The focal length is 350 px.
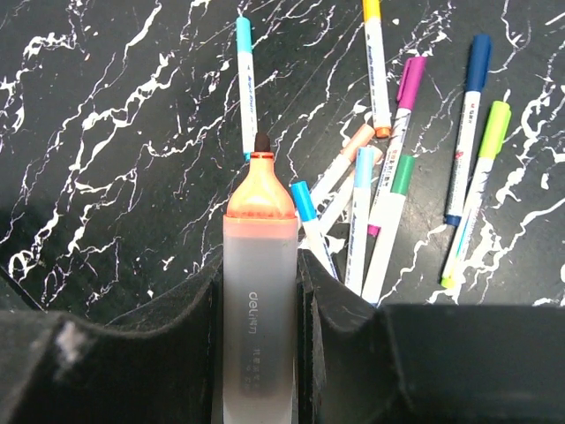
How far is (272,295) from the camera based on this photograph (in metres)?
0.12

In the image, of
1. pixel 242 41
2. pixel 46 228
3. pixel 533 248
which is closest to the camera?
pixel 533 248

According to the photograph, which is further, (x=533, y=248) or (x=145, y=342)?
(x=533, y=248)

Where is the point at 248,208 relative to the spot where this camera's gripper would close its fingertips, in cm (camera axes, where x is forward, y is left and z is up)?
(-3.4, 0.3, 1.9)

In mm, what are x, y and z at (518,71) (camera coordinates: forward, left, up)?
(255, -175, 106)

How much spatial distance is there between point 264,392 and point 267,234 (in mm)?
54

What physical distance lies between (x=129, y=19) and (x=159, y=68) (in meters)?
0.06

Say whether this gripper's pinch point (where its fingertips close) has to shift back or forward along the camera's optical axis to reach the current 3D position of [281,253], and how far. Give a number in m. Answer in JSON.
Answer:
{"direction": "back", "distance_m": 0.032}

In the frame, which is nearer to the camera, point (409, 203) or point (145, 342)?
point (145, 342)

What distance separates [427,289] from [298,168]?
0.461ft

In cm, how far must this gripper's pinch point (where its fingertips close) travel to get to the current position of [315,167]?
15.4

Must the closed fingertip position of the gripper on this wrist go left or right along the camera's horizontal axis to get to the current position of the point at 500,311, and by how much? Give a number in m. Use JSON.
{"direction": "right", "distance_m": 0.030}

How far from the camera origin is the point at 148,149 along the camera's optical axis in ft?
1.06

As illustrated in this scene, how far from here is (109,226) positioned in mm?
333

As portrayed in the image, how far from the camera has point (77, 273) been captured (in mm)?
341

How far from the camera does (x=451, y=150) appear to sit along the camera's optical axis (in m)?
0.27

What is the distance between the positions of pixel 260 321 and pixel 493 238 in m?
0.22

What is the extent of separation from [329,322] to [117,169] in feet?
1.05

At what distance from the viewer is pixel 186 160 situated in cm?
31.5

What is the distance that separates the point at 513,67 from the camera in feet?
0.84

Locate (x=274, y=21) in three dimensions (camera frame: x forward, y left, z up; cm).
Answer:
(29.7, 0.7, 16.6)

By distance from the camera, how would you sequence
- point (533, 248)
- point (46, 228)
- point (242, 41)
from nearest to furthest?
point (533, 248) < point (242, 41) < point (46, 228)

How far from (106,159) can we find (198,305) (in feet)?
0.97

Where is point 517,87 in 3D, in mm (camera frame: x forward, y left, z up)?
(255, -174, 95)

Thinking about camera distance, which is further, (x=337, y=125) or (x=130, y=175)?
(x=130, y=175)

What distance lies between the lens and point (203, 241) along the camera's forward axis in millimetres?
311

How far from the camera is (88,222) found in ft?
1.11
